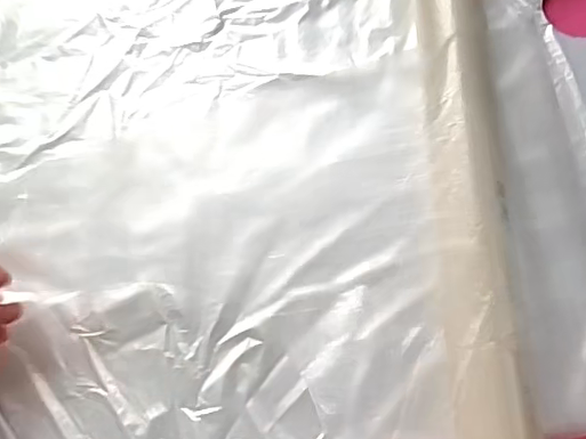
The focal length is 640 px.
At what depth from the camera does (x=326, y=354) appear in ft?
1.071

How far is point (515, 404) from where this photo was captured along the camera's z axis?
28.9 cm

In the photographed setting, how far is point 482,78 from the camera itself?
0.331 metres

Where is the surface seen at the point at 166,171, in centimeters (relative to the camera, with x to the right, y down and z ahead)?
(-6.8, -2.7, 35.2)

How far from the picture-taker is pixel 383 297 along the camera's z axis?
0.330 metres

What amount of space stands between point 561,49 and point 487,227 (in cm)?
13.4

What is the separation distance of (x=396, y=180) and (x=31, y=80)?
0.220 meters

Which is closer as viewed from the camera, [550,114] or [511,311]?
[511,311]

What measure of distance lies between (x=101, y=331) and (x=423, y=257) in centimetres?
17.0

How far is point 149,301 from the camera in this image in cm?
34.3

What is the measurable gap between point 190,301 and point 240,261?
0.108 ft

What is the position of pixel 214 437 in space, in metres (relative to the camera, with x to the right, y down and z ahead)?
(-0.038, 0.105, 0.324)

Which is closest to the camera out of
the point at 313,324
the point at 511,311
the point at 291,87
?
the point at 511,311

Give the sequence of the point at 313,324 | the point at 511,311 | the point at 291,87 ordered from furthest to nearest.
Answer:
the point at 291,87
the point at 313,324
the point at 511,311

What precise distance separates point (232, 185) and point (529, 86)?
17.7 cm

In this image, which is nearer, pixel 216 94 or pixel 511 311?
pixel 511 311

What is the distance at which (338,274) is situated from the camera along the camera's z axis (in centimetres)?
33.8

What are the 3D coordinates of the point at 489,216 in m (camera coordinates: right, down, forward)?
(0.096, -0.002, 0.308)

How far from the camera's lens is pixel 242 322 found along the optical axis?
336 millimetres

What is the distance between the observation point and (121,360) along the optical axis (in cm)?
33.9

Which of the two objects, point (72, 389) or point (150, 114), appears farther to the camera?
point (150, 114)

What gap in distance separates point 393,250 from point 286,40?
0.467 ft

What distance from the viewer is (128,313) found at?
343 millimetres
